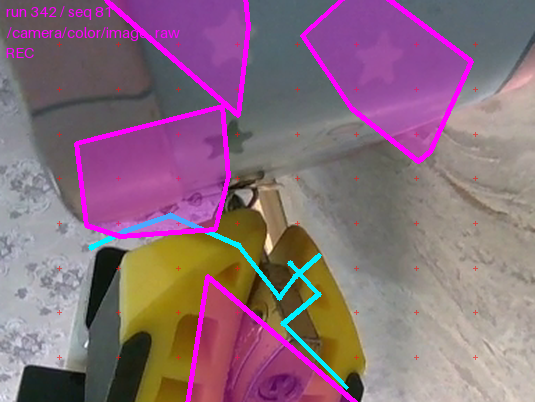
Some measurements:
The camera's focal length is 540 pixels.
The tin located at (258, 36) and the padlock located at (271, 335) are 6.2 centimeters apart.
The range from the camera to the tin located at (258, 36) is 7.2 centimeters.
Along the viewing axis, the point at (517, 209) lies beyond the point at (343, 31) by 2.8 centimeters.
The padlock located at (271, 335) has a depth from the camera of 11.0 centimeters.
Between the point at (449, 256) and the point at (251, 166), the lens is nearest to the point at (251, 166).
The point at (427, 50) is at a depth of 7.6 centimeters.
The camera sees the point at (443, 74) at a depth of 7.8 centimeters.
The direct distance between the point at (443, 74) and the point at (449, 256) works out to 6.9 centimeters.
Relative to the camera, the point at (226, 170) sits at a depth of 8.2 centimeters.
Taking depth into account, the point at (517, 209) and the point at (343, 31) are 5.3 centimeters apart.
